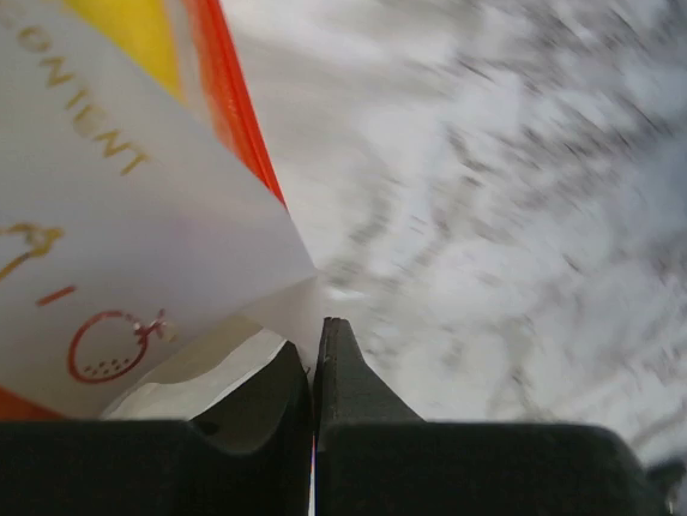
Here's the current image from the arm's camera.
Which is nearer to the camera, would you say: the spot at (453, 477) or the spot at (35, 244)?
the spot at (453, 477)
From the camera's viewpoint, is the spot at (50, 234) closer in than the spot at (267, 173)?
yes
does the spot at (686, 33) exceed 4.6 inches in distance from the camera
yes
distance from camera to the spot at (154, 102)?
about 5.6 inches
